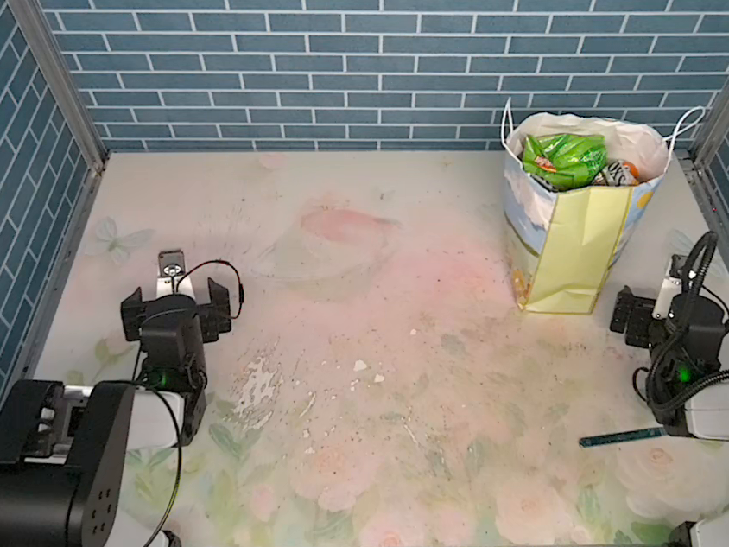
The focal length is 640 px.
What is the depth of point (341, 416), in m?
0.907
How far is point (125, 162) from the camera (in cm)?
125.0
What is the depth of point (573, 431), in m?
0.898
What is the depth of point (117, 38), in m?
1.091
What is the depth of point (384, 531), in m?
0.808
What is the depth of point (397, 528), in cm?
81.3
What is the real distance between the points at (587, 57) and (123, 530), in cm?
98.3
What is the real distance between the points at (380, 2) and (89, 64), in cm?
53.2
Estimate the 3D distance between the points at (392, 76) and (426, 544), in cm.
74.9
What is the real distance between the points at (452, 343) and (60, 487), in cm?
63.6
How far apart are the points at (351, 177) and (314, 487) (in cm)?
58.2
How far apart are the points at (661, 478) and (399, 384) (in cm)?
37.4
